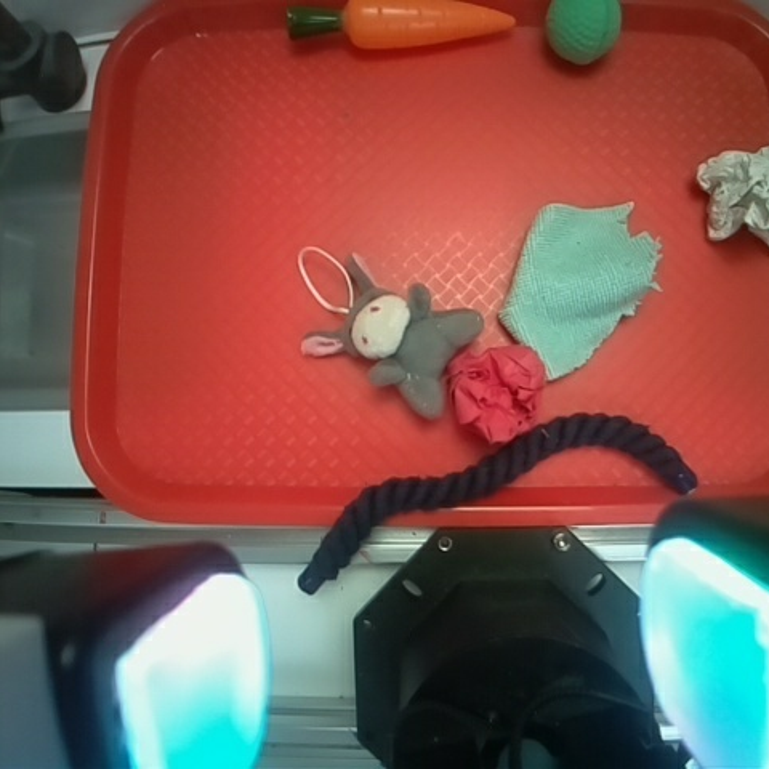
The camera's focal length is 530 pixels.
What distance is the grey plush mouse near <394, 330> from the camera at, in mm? The depth of the grey plush mouse near <394, 330> is 254mm.
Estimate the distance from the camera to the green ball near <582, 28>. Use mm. The depth of the green ball near <582, 28> is 280mm.
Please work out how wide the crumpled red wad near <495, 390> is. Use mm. The crumpled red wad near <495, 390> has a width of 45mm.
